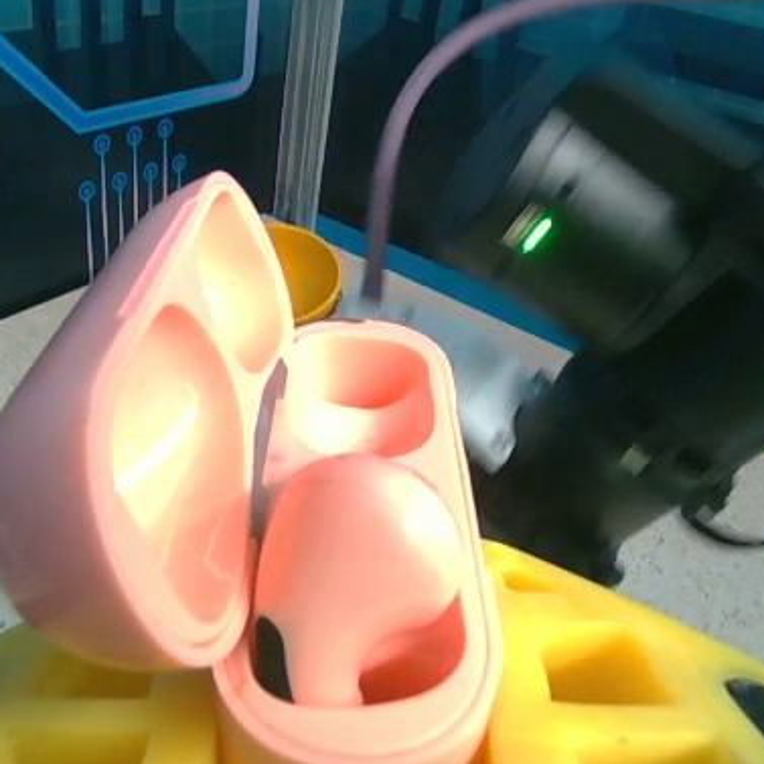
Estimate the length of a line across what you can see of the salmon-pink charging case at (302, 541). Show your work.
Physical size ~ 3.9 cm
Edges: (53, 337), (492, 697)
Size in the image = sqrt((492 - 53)**2 + (697 - 337)**2) = 568 px
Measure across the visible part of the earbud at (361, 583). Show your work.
Physical size ~ 1.4 cm
Edges: (258, 566), (454, 599)
Size in the image = sqrt((454 - 258)**2 + (599 - 566)**2) = 199 px
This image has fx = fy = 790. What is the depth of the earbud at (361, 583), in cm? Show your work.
Depth = focal length * physical size / size in the image = 790 * 1.4 / 199 = 5.6 cm
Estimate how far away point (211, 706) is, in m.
0.057
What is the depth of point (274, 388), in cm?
8.0
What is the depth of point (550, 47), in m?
0.706
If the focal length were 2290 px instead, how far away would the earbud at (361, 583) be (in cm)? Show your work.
Depth = focal length * physical size / size in the image = 2290 * 1.4 / 199 = 16.1 cm
